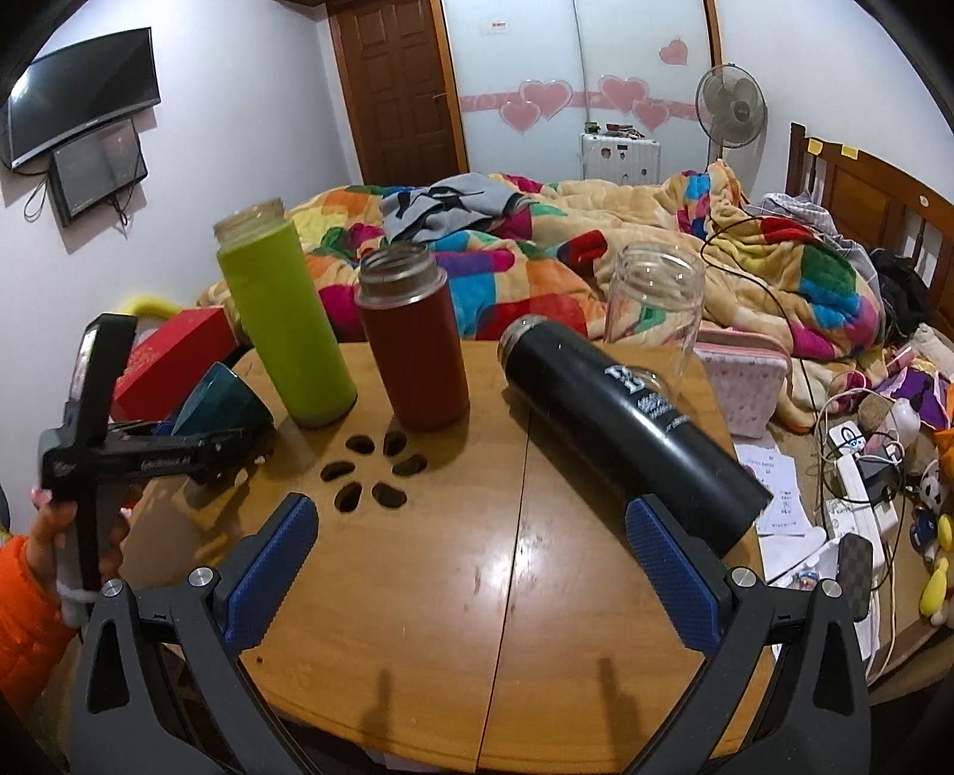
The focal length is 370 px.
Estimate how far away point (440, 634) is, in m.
0.165
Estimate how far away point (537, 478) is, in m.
0.233
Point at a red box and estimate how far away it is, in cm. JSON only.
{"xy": [164, 369], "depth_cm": 44.8}
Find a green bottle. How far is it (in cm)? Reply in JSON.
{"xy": [286, 324], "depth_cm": 23.2}
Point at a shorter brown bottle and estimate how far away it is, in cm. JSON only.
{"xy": [402, 297], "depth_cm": 20.3}
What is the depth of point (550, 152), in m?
1.726
